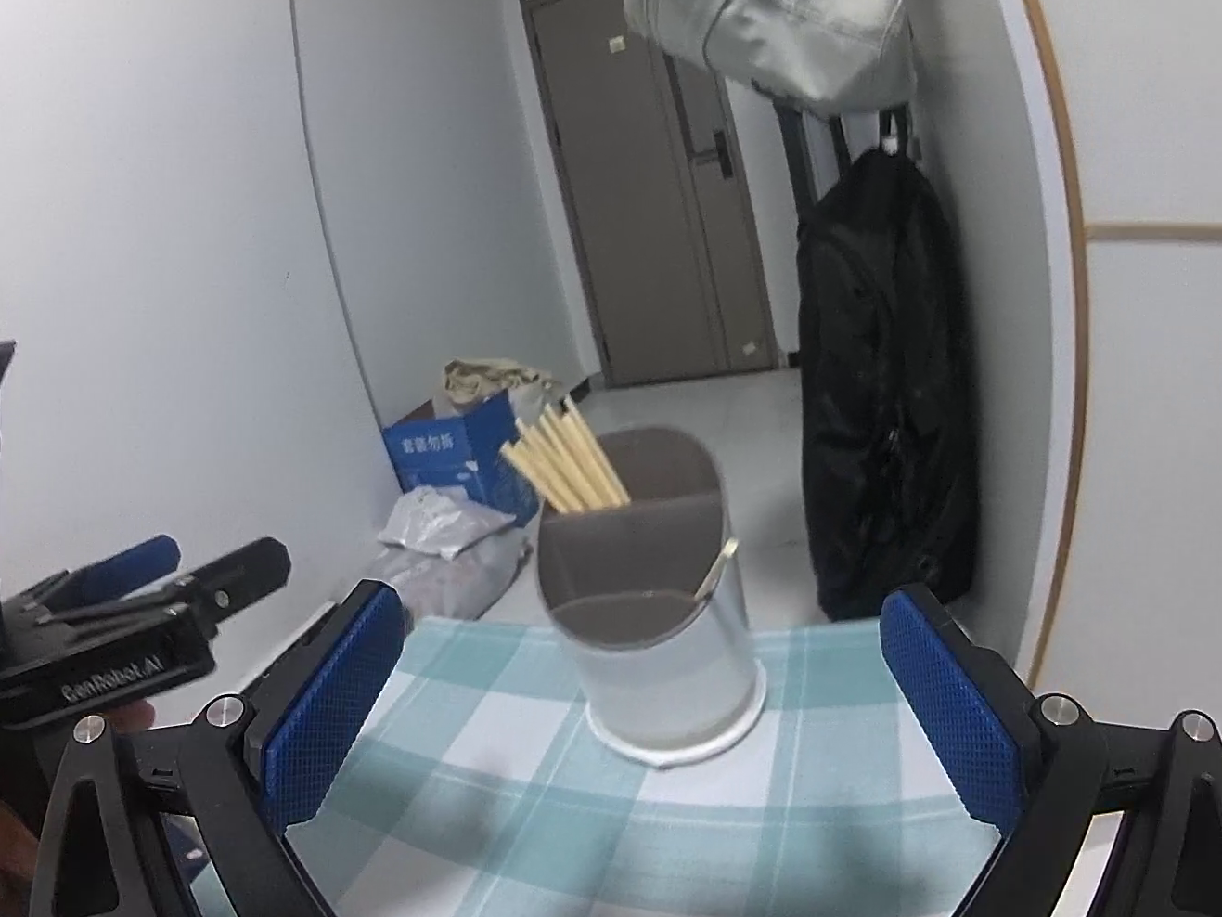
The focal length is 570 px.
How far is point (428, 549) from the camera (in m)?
1.243
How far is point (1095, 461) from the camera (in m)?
0.256
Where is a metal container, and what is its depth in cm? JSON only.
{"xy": [673, 678], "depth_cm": 26.8}
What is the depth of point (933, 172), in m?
0.422
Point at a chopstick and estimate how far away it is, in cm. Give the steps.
Pixel: (559, 457)
Opposite edges: (532, 485), (600, 444)
Apparent span = √((600 - 532)² + (485 - 444)²) = 79 px
Actual span ≈ 4.7 cm
Depth = focal length × actual span / apparent span = 570 × 4.7 / 79 = 33.9 cm
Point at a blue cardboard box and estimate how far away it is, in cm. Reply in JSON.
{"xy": [441, 452], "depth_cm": 139.2}
